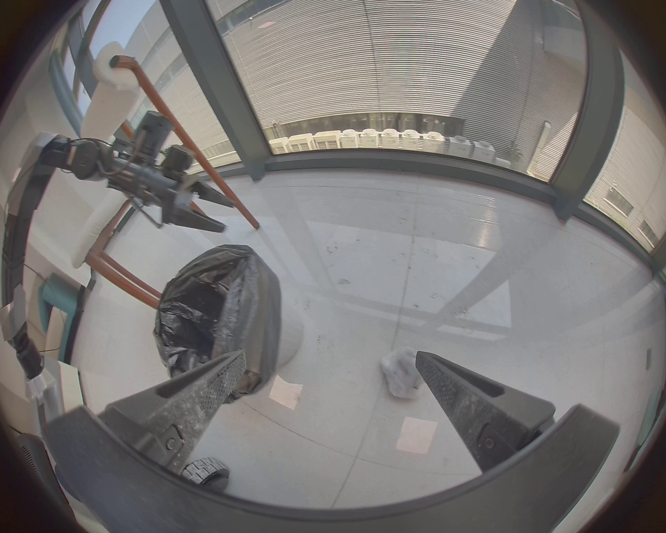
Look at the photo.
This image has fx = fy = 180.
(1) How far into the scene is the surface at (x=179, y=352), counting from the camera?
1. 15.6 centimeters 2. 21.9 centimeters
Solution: 2
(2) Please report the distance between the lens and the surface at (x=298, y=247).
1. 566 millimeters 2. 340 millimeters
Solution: 1
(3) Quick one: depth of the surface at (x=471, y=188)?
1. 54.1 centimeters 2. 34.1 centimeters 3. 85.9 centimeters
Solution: 1
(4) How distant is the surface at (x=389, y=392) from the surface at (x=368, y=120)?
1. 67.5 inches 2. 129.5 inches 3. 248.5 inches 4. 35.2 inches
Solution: 4
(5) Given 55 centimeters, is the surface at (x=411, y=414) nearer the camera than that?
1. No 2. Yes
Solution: 2
